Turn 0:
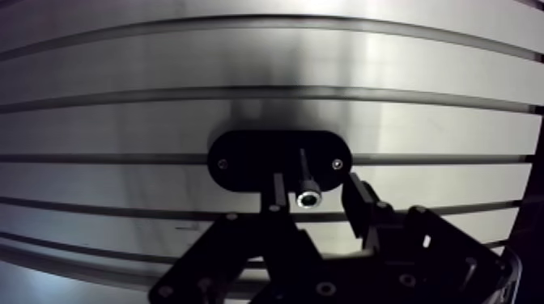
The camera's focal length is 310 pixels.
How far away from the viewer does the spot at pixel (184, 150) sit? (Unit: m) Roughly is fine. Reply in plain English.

About 0.23 metres from the camera.

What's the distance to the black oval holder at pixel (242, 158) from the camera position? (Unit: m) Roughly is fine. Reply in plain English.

Its depth is about 0.22 metres.

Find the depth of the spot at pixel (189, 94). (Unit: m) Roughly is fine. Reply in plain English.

Estimated at 0.22 metres.

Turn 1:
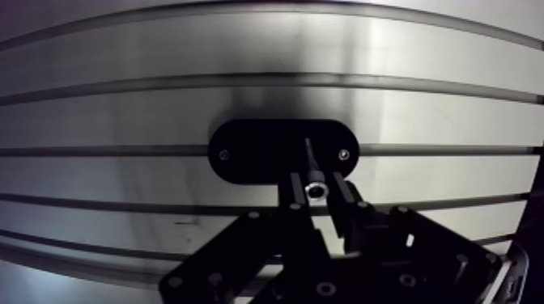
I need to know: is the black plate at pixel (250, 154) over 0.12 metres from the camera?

yes

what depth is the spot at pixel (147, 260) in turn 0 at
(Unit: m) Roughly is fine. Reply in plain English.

The camera is 0.27 metres from the spot at pixel (147, 260) in turn 0.

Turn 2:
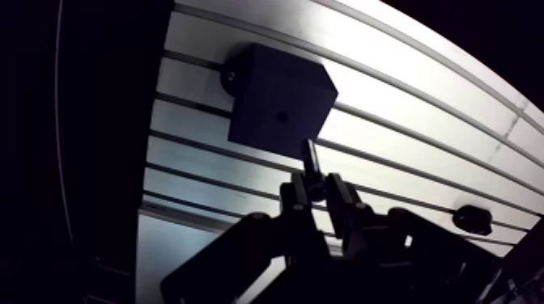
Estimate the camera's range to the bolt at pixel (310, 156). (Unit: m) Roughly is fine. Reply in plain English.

Estimated at 0.19 metres.

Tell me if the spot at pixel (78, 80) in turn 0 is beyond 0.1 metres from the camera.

yes

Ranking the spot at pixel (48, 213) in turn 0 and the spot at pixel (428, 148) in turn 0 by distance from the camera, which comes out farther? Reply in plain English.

The spot at pixel (48, 213) in turn 0, it's more distant.

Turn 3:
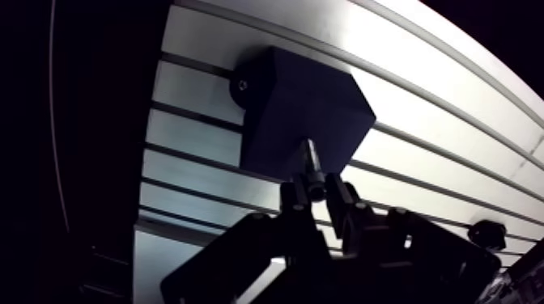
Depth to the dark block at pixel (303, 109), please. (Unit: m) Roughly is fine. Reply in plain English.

Its depth is about 0.20 metres.

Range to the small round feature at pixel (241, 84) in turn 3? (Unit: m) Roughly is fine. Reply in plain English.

The depth is 0.25 metres.

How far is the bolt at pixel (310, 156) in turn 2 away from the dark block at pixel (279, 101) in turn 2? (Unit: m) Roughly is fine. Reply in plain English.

It's about 0.08 metres.

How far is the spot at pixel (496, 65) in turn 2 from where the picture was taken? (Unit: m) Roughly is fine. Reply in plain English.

Estimated at 0.29 metres.

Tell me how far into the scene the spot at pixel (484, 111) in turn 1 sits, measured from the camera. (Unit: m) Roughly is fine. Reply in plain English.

Depth: 0.20 metres.

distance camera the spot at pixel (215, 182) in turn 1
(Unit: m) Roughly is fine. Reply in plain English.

It's about 0.23 metres away.

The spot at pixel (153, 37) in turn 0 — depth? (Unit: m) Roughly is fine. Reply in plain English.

It's about 0.20 metres away.

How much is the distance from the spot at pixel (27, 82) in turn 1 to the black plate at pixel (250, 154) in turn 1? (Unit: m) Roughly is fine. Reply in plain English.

Around 0.20 metres, point to point.

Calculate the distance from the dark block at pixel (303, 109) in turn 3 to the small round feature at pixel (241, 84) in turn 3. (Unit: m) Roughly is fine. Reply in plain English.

Approximately 0.07 metres.

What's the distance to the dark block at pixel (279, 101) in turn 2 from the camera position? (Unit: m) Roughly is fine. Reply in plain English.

It's 0.25 metres away.

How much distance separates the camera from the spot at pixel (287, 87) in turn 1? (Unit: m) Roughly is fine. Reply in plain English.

Estimated at 0.20 metres.

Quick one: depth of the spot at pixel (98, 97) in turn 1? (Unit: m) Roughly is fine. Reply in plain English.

Around 0.21 metres.

